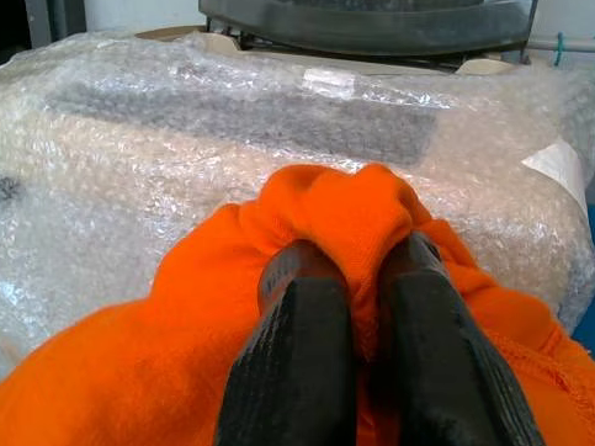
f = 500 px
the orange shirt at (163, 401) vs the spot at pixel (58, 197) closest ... The orange shirt at (163, 401)
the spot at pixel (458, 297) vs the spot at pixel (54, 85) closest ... The spot at pixel (458, 297)
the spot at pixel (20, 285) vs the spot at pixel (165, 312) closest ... The spot at pixel (165, 312)
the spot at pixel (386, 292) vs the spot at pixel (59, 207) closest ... The spot at pixel (386, 292)
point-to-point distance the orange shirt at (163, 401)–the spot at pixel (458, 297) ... 5.2 centimetres
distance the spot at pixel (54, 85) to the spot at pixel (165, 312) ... 32.1 centimetres
